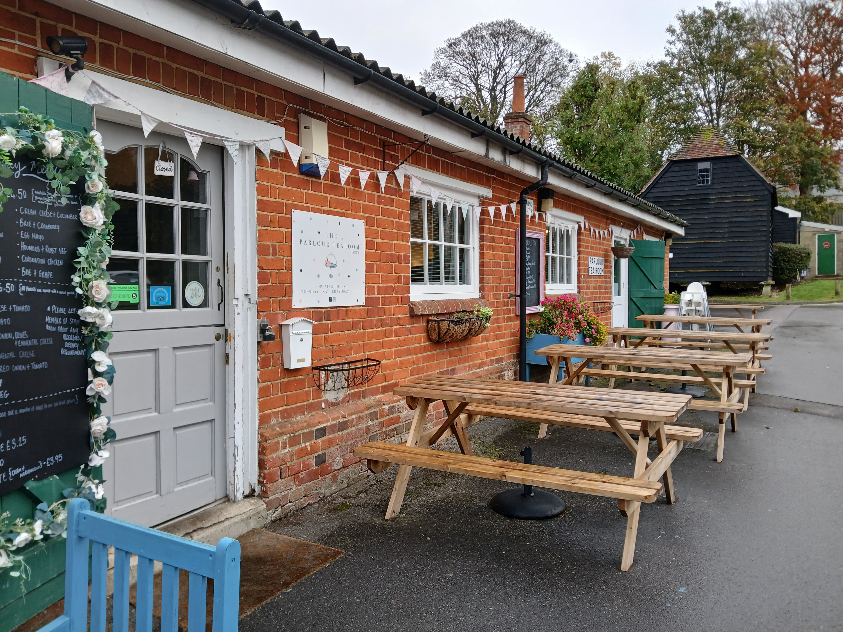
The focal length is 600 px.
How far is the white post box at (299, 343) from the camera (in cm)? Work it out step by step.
Edges: (296, 317), (300, 368)
Real span ≈ 32.8 cm
Span in the image = √((300 - 296)² + (368 - 317)²) = 51 px
Distance = focal length × real span / span in the image = 600 × 32.8 / 51 = 385.9 cm
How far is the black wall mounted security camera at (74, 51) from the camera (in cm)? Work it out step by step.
Edges: (67, 35), (67, 82)
Real span ≈ 20.1 cm
Span in the image = 82 - 35 = 47 px
Distance = focal length × real span / span in the image = 600 × 20.1 / 47 = 256.6 cm
